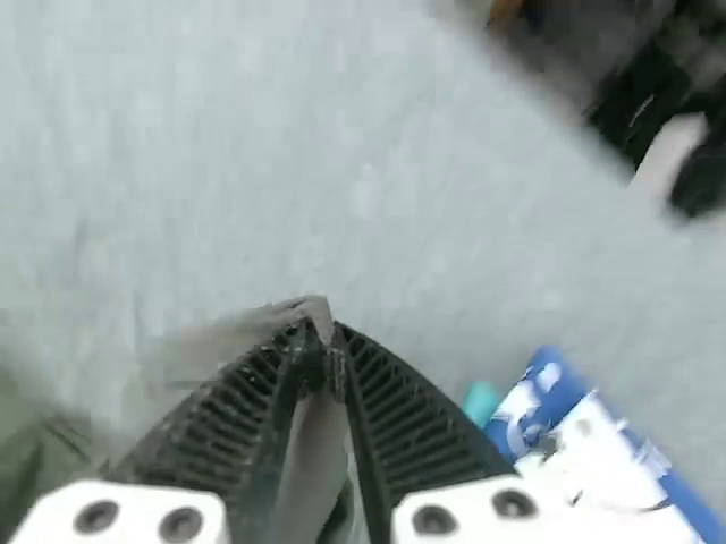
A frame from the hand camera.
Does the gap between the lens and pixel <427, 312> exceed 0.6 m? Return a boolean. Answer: false
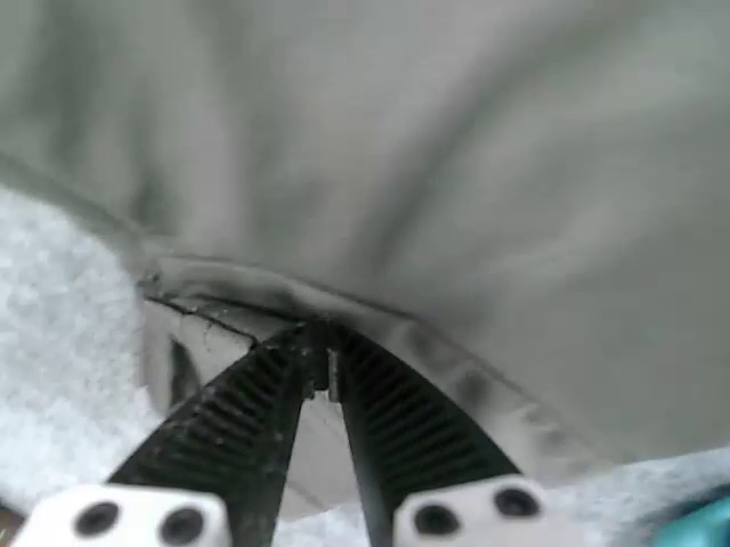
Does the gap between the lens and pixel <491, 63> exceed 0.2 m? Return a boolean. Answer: false
